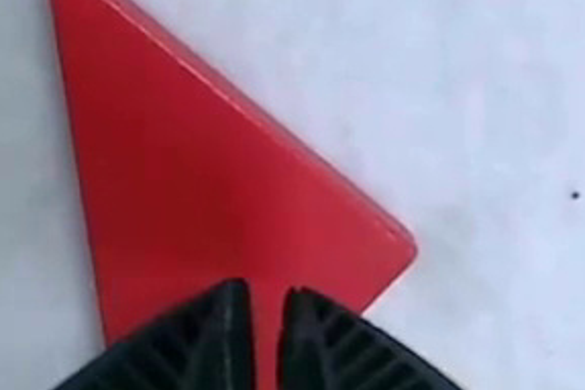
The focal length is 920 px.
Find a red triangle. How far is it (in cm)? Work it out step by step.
Position in the image: (176, 141)
Opposite edges: (94, 271), (240, 92)
Size in the image = sqrt((240 - 94)**2 + (271 - 92)**2) = 231 px
Actual size ~ 3.5 cm
Depth = focal length * actual size / size in the image = 920 * 3.5 / 231 = 13.9 cm
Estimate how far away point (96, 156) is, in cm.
13.3
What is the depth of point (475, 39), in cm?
13.5
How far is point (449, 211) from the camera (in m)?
0.143
